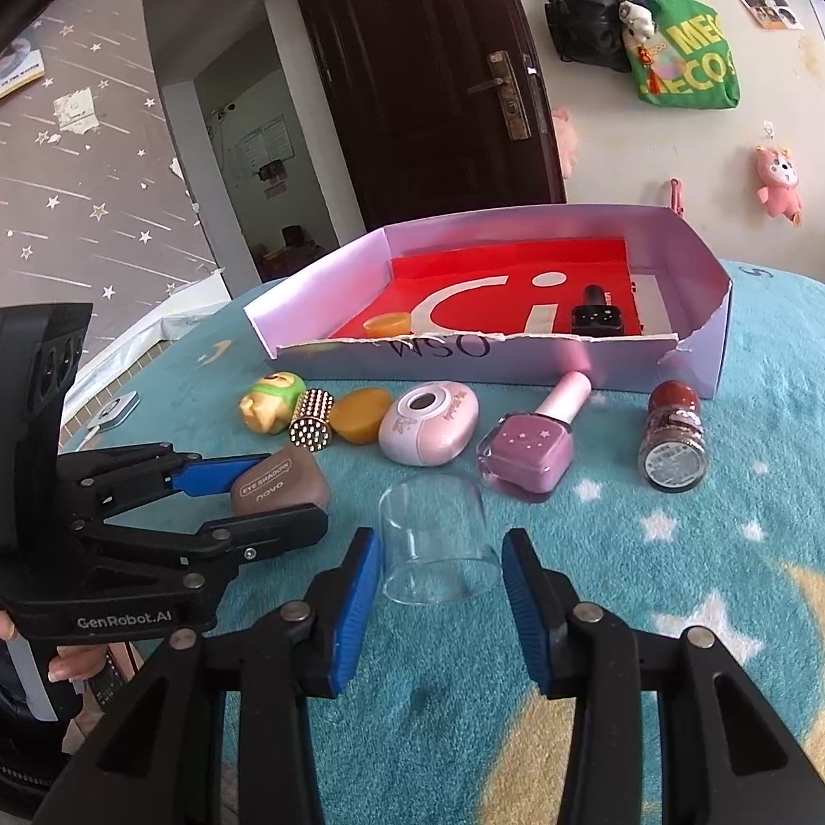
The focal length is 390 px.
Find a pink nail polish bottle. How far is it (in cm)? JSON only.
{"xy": [525, 456], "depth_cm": 15.2}
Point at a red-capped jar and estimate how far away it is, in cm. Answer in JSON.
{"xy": [673, 450], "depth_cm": 13.0}
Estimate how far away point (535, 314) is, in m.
0.283
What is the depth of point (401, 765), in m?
0.089
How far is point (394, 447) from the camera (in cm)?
17.9
